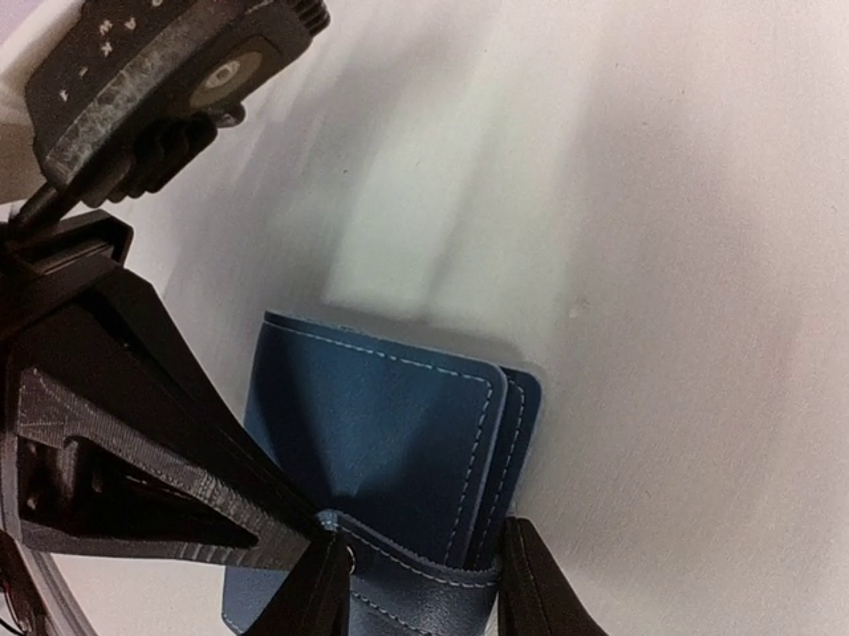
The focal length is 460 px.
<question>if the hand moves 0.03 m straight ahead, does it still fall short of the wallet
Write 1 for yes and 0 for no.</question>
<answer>0</answer>
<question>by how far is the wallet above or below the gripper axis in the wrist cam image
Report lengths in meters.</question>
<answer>up by 0.022 m</answer>
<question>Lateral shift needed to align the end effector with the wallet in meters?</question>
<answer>left by 0.002 m</answer>
